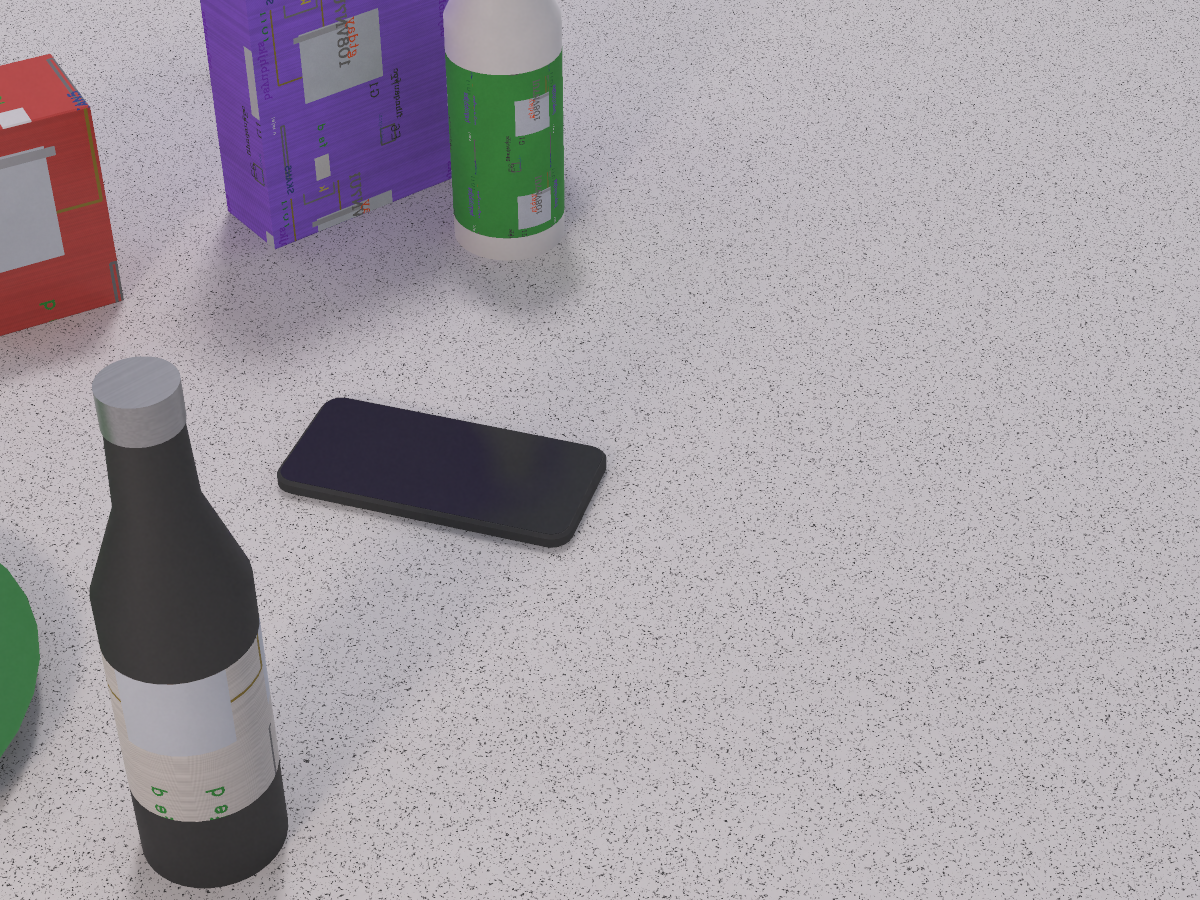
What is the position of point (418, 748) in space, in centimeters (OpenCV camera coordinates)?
(-7.8, 12.8, 89.7)

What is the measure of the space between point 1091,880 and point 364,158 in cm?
60.2

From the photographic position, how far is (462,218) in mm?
1188

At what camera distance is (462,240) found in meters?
1.199

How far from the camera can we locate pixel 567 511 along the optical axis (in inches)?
39.60

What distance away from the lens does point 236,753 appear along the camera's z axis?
2.621ft

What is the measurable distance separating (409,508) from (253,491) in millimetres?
82

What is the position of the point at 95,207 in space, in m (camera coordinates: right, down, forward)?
(-0.270, -0.130, 1.118)

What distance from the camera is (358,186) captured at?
3.986 feet

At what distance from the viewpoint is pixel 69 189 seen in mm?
1104

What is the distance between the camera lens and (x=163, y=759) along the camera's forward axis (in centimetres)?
79.1

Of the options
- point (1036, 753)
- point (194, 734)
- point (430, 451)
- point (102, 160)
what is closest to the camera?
point (194, 734)

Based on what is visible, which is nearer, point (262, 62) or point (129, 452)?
point (129, 452)

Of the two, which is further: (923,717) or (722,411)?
(722,411)

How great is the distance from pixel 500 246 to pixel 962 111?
1.089ft

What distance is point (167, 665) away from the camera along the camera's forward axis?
75.9 centimetres

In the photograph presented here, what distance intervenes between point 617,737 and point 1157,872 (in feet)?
0.754

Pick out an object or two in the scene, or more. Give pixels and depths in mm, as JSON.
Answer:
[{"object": "phone", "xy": [444, 471], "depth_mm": 1030}]
